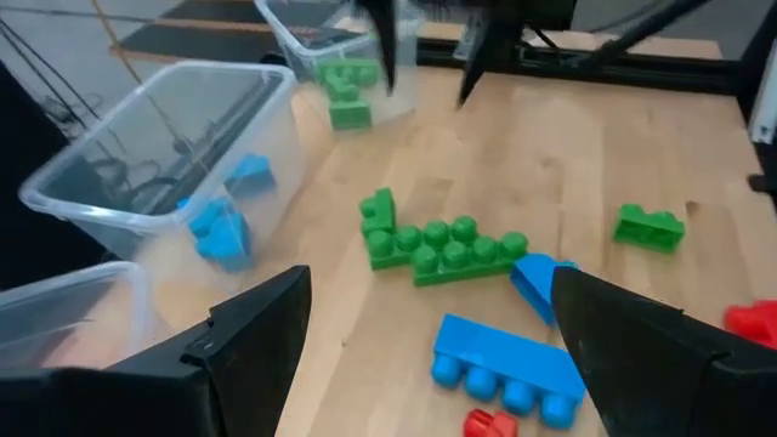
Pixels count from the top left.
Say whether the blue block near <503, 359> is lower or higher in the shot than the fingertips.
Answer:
lower
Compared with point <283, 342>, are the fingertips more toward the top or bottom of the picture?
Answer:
top
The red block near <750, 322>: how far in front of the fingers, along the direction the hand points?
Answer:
8.0 inches
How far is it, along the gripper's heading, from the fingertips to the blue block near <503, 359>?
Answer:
7.3 inches
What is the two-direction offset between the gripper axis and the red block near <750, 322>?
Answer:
12.3 inches right, 5.8 inches down
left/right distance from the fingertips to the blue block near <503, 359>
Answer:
3.4 inches right
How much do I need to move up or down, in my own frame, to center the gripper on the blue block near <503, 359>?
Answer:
6.9 inches down
